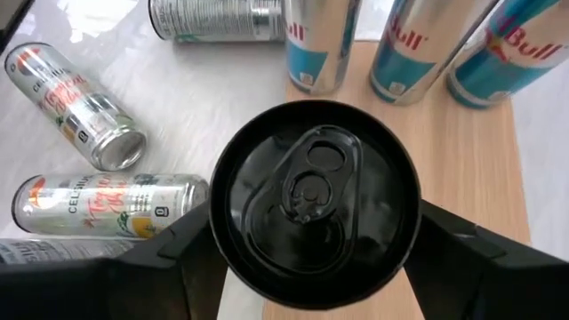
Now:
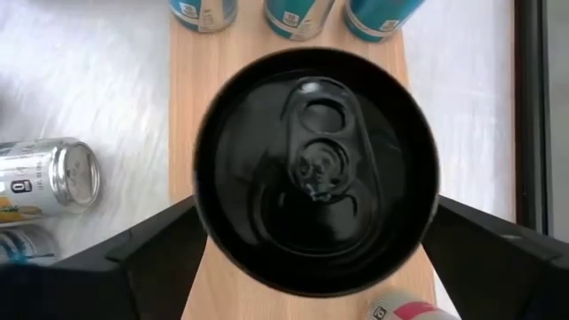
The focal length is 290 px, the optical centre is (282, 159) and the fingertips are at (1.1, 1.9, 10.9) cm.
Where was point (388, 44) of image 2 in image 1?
[496, 112]
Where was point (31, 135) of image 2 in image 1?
[165, 168]
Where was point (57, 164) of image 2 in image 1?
[188, 197]
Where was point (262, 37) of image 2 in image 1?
[366, 101]
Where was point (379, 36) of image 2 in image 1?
[485, 104]
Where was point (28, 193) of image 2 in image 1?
[166, 217]
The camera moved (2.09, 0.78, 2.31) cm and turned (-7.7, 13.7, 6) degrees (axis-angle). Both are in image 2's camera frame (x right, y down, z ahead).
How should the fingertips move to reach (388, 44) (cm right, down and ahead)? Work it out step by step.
Match in image 1: (496, 112)
Lens distortion: small
Corrected for the turn = (496, 112) rotated by (7.7, -13.7, -6) degrees = (401, 63)
Shift in y = 63 - 44 = 19 px
Pixels from centre = 63 - 159 = -96 px
Depth = (focal length * move down - pixels from centre * move ahead) / shift = (290 * 0.78 - (-96) * 2.31) / 19 = (226.2 - (-221.76)) / 19 = 447.96 / 19 = 23.6 cm
Right of the camera ≈ 8.7 cm
Down from the camera ≈ -9.5 cm
Offset = (right, down, depth) - fingertips = (8.7, -9.5, 23.6) - (1.1, 1.9, 10.9) = (7.6, -11.4, 12.7) cm
Between the fingers? no
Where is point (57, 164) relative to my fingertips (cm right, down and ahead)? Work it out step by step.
Match in image 1: (188, 197)
Lens distortion: small
Corrected for the turn = (188, 197) rotated by (7.7, -13.7, -6) degrees = (108, 174)
Shift in x = 108 - 57 = 51 px
Pixels from centre = 108 - 282 = -174 px
Depth = (focal length * move right - pixels from centre * move ahead) / shift = (290 * 2.09 - (-174) * 2.31) / 51 = (606.1 - (-401.94)) / 51 = 1008.04 / 51 = 19.8 cm
Right of the camera ≈ -15.6 cm
Down from the camera ≈ 0.4 cm
Offset = (right, down, depth) - fingertips = (-15.6, 0.4, 19.8) - (1.1, 1.9, 10.9) = (-16.7, -1.5, 8.9) cm
Between the fingers? no
